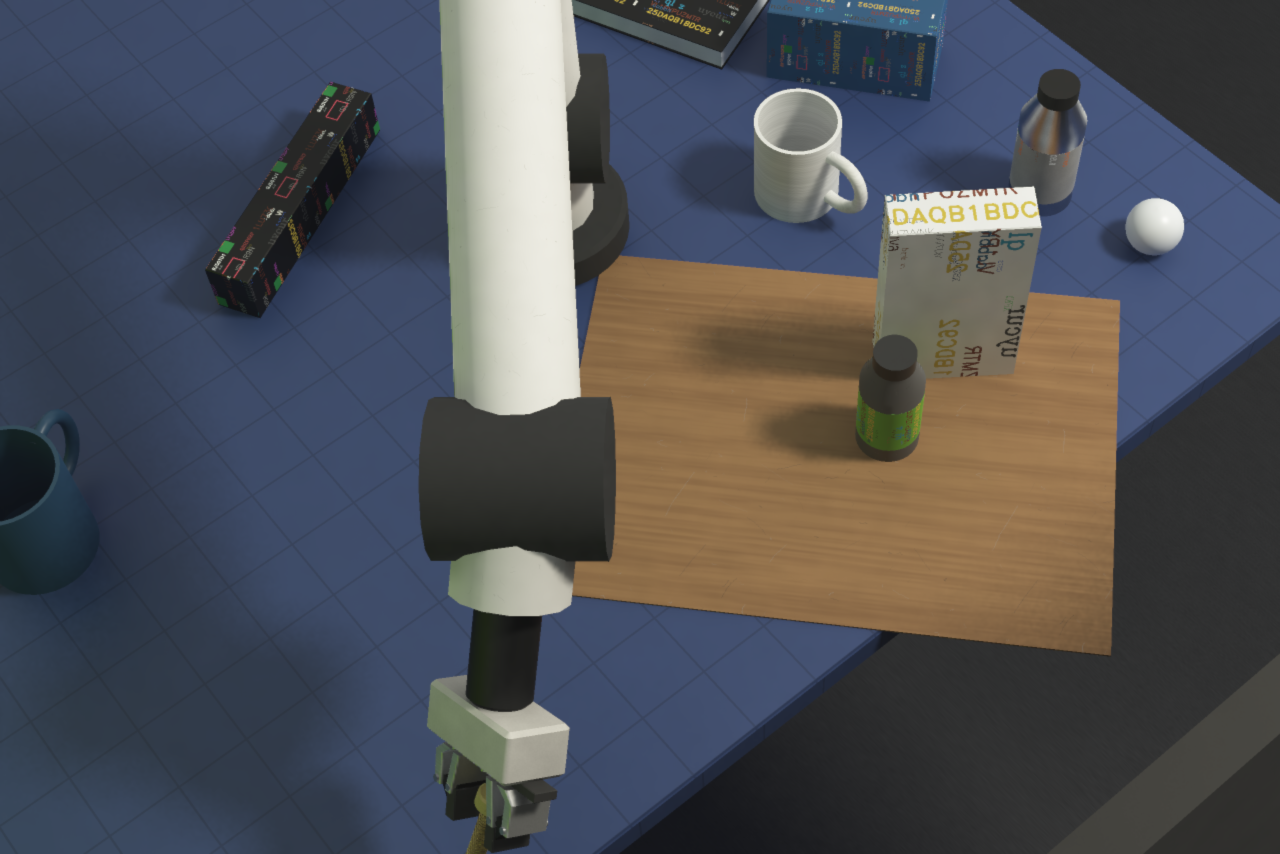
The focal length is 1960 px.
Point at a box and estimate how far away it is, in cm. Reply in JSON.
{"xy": [293, 200], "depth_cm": 150.3}
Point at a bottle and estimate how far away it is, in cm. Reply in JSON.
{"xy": [890, 400], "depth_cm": 133.6}
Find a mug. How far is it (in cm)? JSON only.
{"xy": [803, 173], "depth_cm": 147.5}
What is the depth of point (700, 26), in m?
1.615
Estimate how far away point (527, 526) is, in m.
1.074
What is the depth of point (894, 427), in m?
1.360
